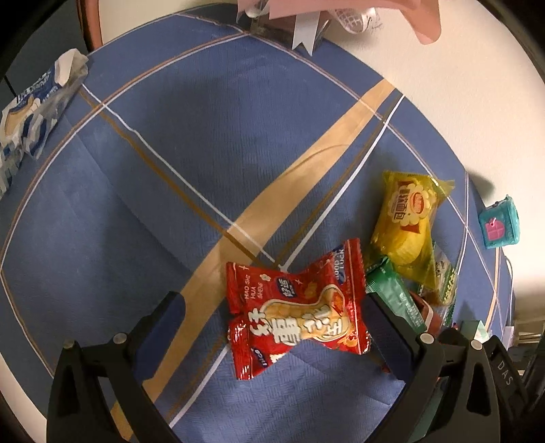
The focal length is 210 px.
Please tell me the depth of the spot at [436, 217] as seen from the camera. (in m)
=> The spot at [436, 217] is at a depth of 0.192 m.
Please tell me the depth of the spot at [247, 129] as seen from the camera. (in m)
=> The spot at [247, 129] is at a depth of 0.154 m.
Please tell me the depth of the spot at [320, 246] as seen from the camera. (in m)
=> The spot at [320, 246] is at a depth of 0.146 m.
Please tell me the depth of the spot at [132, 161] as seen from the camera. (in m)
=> The spot at [132, 161] is at a depth of 0.126 m.
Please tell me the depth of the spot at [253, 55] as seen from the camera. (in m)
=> The spot at [253, 55] is at a depth of 0.185 m.
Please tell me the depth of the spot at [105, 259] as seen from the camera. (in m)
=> The spot at [105, 259] is at a depth of 0.108 m.
